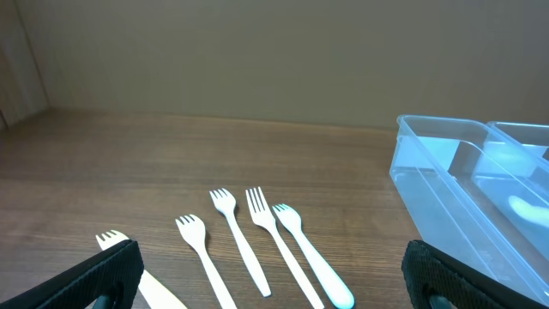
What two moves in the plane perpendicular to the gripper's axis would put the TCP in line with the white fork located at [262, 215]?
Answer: Aligning the claw with the white fork located at [262, 215] in the end effector's frame takes 1.6 centimetres to the left and 15.2 centimetres down.
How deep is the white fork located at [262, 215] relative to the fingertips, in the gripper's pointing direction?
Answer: The white fork located at [262, 215] is 21.3 centimetres ahead.
